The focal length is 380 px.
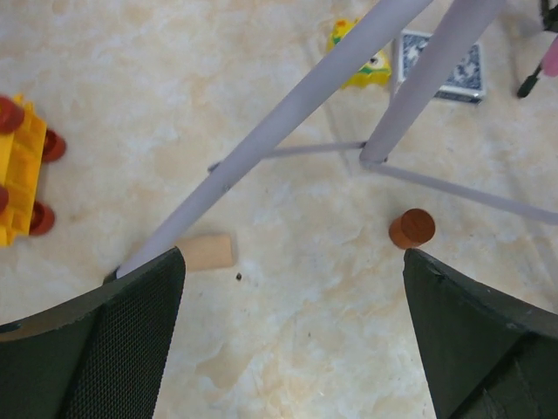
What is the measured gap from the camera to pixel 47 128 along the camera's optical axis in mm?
319

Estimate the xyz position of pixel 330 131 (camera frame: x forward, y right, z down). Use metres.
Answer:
(0.352, 0.049, -0.073)

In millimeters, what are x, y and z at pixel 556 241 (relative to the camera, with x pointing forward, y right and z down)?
(332, 255, 29)

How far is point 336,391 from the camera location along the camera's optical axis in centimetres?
28.4

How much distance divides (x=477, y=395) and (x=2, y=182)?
1.009 ft

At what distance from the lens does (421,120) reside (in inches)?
14.24

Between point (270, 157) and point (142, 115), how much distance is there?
122 millimetres

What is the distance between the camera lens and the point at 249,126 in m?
0.348

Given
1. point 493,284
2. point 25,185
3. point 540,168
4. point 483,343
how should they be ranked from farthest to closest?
point 540,168 → point 493,284 → point 25,185 → point 483,343

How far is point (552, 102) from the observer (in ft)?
1.244

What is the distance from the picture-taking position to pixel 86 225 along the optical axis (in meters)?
0.311

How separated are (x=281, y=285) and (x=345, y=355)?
7.4cm

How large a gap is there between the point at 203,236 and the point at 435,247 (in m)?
0.200

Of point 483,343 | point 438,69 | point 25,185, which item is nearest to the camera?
point 483,343

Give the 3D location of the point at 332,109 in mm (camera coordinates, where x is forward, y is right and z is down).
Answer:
(359, 51, -96)

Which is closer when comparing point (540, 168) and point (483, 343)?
point (483, 343)

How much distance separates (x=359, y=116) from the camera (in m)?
0.358

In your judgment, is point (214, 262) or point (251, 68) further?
point (251, 68)

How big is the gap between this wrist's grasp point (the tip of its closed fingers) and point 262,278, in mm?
163

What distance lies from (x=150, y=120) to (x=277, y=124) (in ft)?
0.701

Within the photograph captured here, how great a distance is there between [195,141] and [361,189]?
0.505 feet

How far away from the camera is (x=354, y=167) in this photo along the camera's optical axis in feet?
1.122

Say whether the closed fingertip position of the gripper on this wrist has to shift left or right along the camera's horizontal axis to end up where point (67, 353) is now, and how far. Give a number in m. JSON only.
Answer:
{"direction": "left", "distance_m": 0.047}

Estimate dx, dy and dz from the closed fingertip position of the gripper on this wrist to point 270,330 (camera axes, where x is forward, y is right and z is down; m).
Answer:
(0.145, -0.012, 0.075)

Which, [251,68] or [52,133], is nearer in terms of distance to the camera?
[52,133]

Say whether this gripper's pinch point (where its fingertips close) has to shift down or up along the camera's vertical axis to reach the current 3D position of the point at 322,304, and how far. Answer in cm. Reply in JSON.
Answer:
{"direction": "down", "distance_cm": 5.7}

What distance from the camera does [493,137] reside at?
36.1cm
